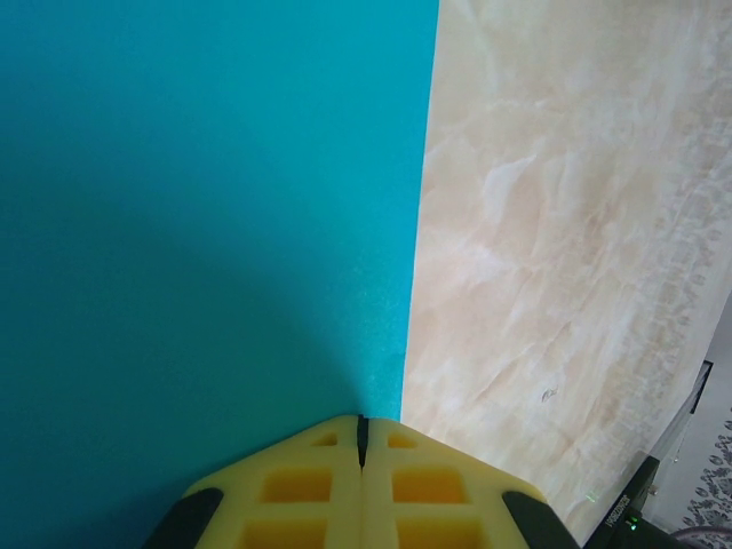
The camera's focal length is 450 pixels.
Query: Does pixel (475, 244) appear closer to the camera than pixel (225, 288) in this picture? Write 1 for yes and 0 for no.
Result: 0
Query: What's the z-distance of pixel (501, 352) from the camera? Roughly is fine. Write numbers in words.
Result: thirteen centimetres
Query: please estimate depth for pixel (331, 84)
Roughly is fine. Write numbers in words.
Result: six centimetres
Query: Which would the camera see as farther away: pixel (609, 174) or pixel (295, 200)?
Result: pixel (609, 174)
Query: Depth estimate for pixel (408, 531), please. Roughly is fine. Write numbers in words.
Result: six centimetres
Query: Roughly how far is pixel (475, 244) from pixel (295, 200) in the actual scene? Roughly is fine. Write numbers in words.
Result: five centimetres
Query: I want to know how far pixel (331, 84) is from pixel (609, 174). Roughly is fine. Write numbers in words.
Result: twelve centimetres
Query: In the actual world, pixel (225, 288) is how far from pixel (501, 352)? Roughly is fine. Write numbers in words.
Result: ten centimetres
